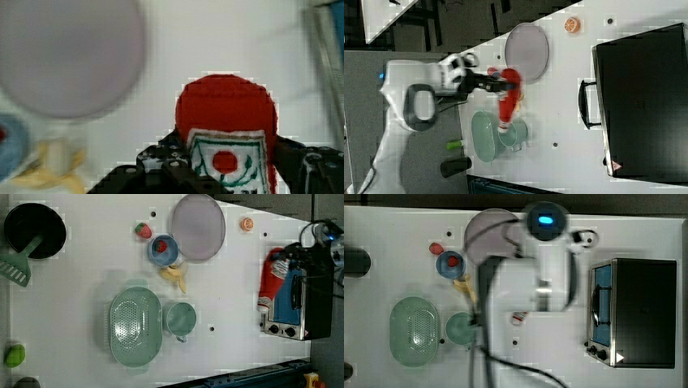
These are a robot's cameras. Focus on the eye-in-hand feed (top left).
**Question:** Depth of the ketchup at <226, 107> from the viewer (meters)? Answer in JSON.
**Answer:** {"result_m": 0.148}

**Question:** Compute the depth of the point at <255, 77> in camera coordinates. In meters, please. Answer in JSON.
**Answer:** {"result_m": 0.398}

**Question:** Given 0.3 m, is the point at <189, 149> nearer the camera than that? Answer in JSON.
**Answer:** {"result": true}

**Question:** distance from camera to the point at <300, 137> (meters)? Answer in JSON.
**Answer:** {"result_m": 0.383}

